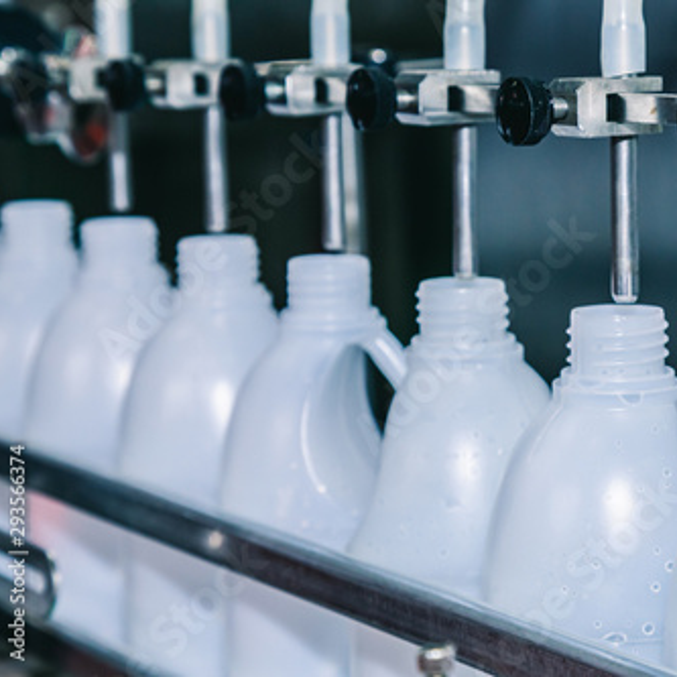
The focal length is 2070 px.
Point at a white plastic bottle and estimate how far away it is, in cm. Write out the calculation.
Pixel: (94, 409)
Endpoints: (74, 629), (114, 218)
Apparent span = sqrt((114 - 74)**2 + (629 - 218)**2) = 413 px
Actual span ~ 20.9 cm
Depth = focal length * actual span / apparent span = 2070 * 20.9 / 413 = 104.8 cm
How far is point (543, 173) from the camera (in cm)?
102.6
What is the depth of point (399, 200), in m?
1.122
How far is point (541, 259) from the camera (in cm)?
103.2
